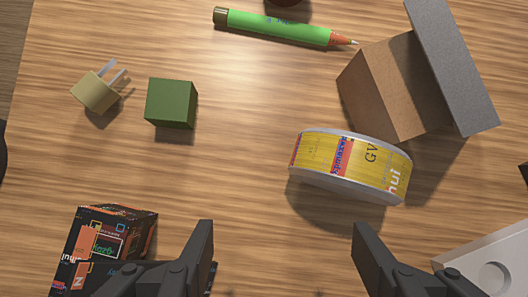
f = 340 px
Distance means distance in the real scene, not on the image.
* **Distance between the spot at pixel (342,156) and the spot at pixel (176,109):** 0.131m
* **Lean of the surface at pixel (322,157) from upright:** 51°
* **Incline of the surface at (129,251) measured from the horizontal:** 90°
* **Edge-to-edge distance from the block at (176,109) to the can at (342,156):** 0.083m
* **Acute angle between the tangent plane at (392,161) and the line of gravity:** 69°
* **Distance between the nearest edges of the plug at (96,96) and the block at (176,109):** 0.023m
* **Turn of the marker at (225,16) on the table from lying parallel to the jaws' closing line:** 10°
